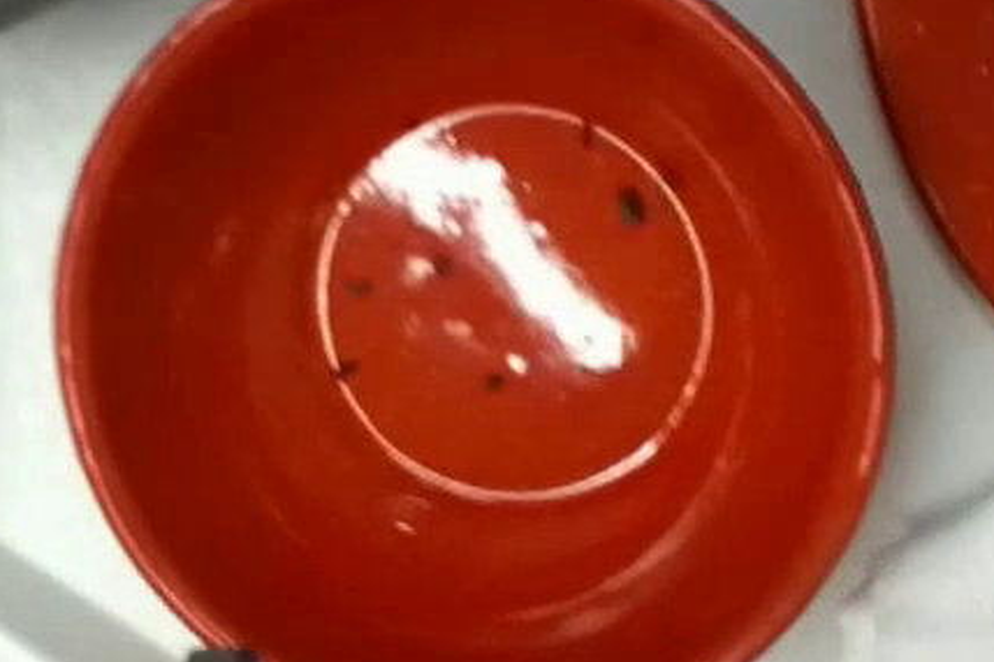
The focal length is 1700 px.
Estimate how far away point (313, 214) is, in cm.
37.7
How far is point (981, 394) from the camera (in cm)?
34.6
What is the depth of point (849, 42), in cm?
33.4
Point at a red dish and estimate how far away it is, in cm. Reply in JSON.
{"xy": [476, 304], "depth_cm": 37.2}
